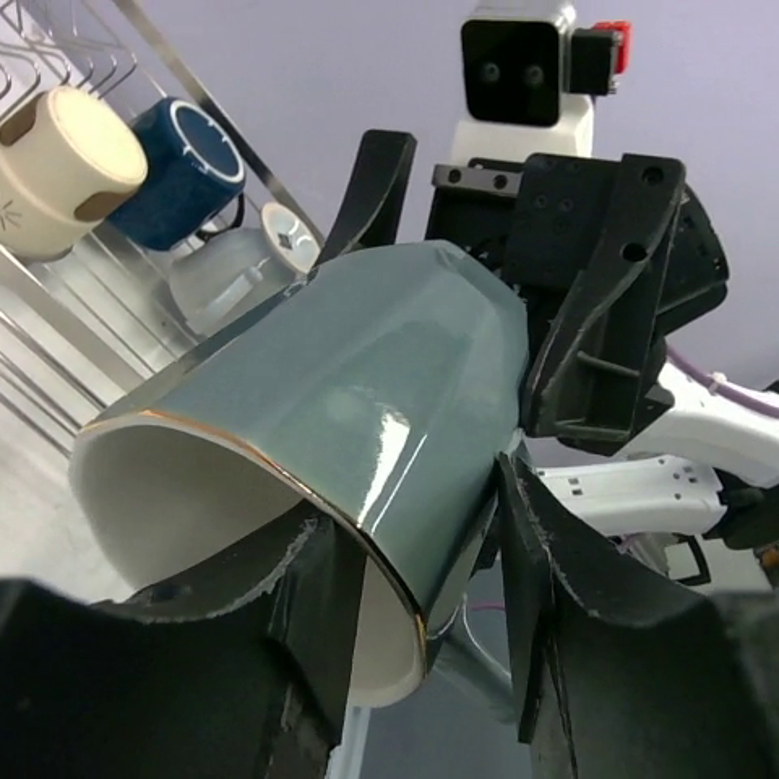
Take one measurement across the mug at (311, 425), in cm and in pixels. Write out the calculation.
Physical size ≈ 7.2 cm
Opposite edges: (184, 357), (484, 517)
Size in the image = √((484 - 184)² + (517 - 357)²) = 340 px
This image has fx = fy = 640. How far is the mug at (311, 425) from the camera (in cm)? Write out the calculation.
Depth = focal length · physical size / size in the image = 640 · 7.2 / 340 = 13.6 cm
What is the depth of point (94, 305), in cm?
45.0
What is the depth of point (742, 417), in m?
0.44
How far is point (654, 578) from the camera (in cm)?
7.9
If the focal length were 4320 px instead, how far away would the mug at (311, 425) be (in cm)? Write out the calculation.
Depth = focal length · physical size / size in the image = 4320 · 7.2 / 340 = 91.5 cm
